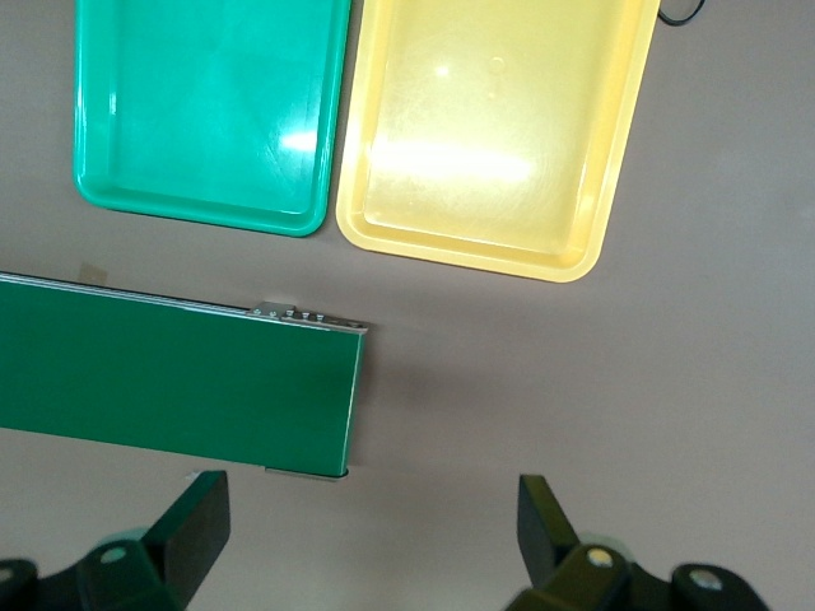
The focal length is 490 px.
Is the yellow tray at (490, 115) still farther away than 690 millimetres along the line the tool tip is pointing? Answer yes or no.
no

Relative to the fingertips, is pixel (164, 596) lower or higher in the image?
lower

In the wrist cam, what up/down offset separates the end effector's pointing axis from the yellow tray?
up: 212 millimetres

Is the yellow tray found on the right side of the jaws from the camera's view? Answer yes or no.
yes

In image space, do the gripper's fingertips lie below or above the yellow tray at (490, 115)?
below

